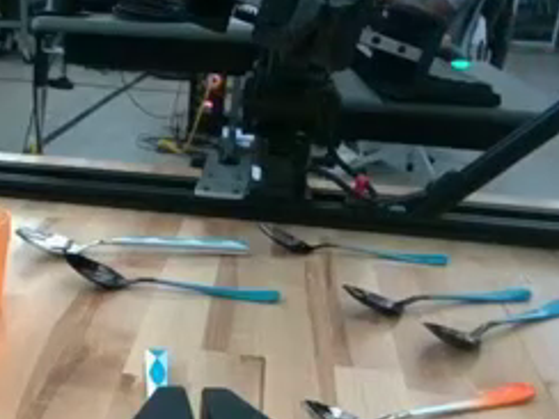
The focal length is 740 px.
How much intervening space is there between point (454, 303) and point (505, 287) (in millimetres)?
67

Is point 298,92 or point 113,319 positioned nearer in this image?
point 113,319

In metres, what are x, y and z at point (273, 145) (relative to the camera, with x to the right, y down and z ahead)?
(-0.009, -0.062, 0.755)

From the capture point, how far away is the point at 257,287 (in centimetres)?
59.7

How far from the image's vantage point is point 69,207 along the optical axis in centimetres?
73.5

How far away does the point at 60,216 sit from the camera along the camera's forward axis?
0.711 m

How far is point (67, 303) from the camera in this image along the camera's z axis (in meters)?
0.529

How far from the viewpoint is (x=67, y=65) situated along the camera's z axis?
115.9cm

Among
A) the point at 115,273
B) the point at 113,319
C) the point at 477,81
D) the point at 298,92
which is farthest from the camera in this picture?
the point at 477,81

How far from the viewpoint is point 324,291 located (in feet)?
1.977

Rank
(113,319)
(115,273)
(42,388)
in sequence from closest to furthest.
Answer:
(42,388) < (113,319) < (115,273)

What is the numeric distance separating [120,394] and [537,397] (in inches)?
10.07

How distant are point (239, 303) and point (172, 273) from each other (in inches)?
2.79

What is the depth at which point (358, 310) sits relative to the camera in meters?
0.577

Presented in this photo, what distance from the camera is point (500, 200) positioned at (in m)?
0.852

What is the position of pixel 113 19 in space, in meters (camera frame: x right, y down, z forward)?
(-0.255, -0.289, 1.137)

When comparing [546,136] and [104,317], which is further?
[546,136]

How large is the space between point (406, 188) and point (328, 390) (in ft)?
1.366

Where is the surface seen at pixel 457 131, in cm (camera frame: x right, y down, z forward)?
(23.3, -10.2, 109.5)

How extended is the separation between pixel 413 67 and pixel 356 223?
175 mm

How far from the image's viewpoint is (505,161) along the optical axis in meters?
0.748

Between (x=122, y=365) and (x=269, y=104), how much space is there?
342 mm

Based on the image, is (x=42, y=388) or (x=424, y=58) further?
(x=424, y=58)
